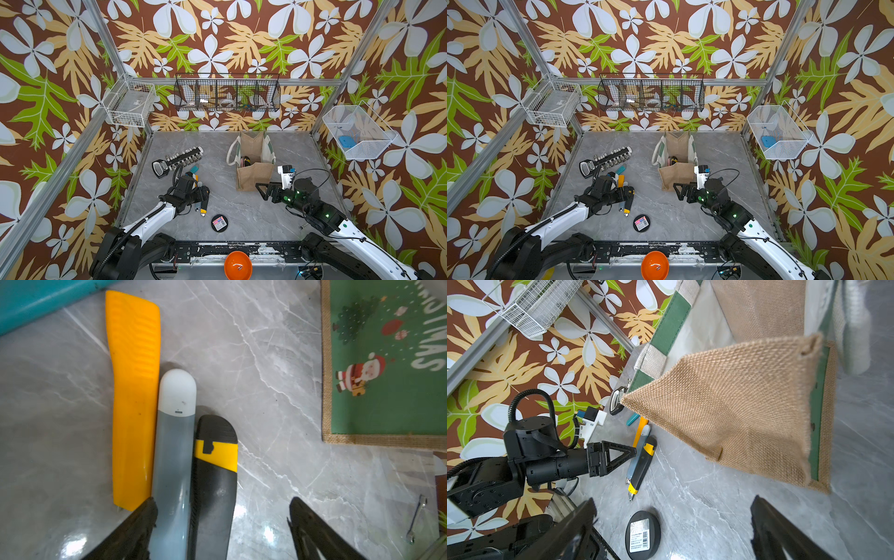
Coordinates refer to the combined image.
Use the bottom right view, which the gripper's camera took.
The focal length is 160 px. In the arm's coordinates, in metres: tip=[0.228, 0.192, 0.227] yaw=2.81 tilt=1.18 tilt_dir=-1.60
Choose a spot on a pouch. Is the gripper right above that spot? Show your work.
Pouch: pixel (737, 415)
Going straight down, the gripper lands at: (752, 527)
Offset right in the image ≈ 0.037 m (as if seen from straight overhead; perspective puts the point's pixel left of the landing spot)
Offset up in the image ≈ 0.108 m
Image right, in the arm's axes = (cos(yaw), sin(yaw)) = (cos(2.81), sin(2.81)) = (-0.946, 0.326)
Image up, in the arm's axes = (-sin(yaw), cos(yaw)) = (-0.326, -0.946)
Move = offset right × image right + offset up × image up = 0.037 × (-0.946, 0.326) + 0.108 × (-0.326, -0.946) = (-0.070, -0.090) m
Target = tip + move = (0.228, 0.192) + (-0.070, -0.090) = (0.158, 0.102) m
Length of the move = √((-0.070)² + (-0.090)²) = 0.114 m
Lined up (within 0.02 m)? 0.114 ≥ 0.02, so no
